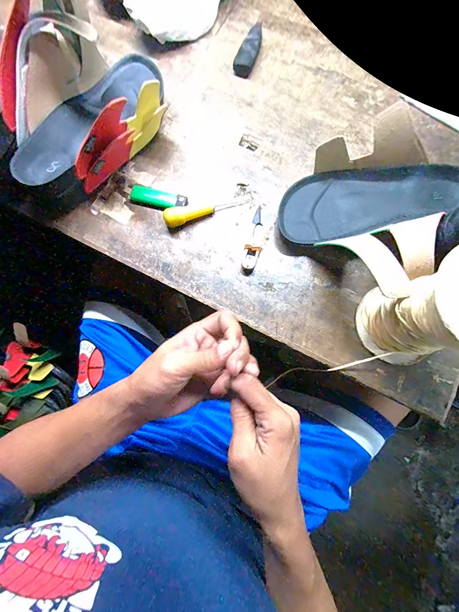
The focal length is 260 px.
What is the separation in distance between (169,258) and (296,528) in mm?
326

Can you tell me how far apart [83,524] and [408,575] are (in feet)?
4.08

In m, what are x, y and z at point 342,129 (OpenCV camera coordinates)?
(0.174, -0.272, 0.400)

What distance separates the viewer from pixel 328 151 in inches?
13.43

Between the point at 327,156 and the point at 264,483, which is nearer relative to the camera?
the point at 264,483

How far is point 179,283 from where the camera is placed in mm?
355

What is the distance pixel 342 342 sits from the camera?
0.34 metres

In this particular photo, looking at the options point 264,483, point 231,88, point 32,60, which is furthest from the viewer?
point 231,88

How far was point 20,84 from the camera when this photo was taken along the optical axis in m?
0.30

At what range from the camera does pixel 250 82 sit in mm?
415

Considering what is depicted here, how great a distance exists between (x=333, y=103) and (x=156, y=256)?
367 mm

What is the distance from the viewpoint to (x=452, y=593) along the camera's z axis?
2.701 feet

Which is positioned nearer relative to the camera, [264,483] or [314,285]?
[264,483]

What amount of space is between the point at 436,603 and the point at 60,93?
5.275 ft

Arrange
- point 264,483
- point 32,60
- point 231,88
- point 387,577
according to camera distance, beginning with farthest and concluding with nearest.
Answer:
point 387,577 > point 231,88 > point 32,60 > point 264,483

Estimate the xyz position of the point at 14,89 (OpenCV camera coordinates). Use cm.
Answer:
(-25.2, -25.4, 30.3)

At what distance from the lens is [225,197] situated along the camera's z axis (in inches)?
15.01

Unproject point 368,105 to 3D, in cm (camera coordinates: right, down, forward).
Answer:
(21.9, -31.7, 40.9)

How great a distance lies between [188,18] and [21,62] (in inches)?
10.53

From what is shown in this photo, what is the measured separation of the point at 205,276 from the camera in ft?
1.17

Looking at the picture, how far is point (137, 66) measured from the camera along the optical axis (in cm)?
37.5

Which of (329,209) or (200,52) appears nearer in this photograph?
(329,209)

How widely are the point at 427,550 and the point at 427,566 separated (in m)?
0.04
